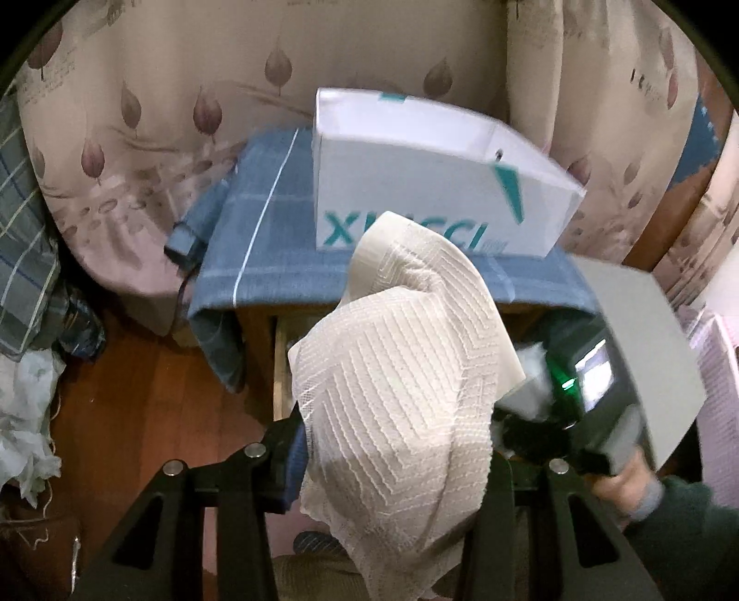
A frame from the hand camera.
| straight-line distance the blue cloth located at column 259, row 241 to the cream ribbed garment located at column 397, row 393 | 10 in |
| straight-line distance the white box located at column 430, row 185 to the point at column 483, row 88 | 17 in |
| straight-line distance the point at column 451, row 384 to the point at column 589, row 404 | 7 in |
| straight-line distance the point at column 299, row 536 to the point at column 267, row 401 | 14 in |
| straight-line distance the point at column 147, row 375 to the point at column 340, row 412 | 34 in |
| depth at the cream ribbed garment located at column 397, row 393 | 3 in |
